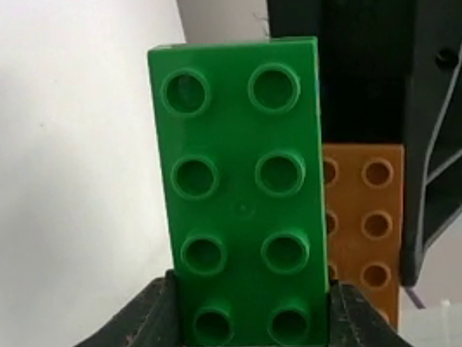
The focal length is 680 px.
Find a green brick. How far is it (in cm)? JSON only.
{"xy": [238, 130], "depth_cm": 13.0}
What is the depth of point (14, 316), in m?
0.41
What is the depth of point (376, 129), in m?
0.27
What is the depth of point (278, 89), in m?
0.13
